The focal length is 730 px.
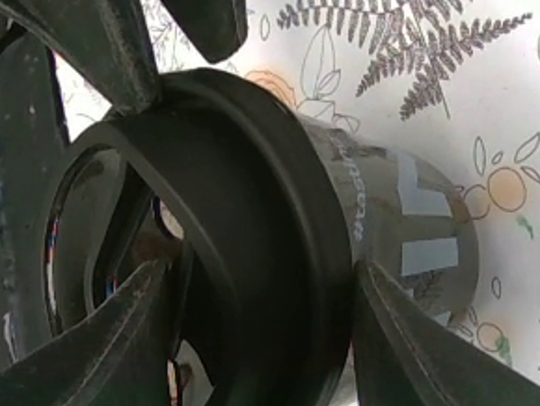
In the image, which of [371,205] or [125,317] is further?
[371,205]

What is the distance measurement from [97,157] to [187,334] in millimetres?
43

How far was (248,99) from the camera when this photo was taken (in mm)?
140

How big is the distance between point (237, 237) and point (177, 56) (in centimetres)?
18.7

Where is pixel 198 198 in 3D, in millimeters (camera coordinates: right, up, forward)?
(-13, 1, 129)

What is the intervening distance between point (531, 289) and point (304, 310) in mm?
97

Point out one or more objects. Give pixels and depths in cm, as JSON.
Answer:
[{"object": "lid", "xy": [283, 215], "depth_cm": 13.4}]

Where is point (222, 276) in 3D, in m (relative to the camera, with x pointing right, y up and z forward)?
(-0.008, -0.013, 0.127)

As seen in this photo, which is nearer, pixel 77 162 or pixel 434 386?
pixel 434 386

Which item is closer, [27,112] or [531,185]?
[531,185]

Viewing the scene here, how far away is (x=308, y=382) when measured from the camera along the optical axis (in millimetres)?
136

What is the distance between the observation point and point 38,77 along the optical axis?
373 millimetres

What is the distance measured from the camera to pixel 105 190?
6.10 inches

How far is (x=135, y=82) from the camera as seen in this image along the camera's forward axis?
0.147 meters

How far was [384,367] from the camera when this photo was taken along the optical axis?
100 mm

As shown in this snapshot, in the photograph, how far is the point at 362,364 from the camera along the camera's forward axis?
0.407 ft

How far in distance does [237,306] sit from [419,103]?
0.405 feet

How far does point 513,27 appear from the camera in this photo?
0.208 meters
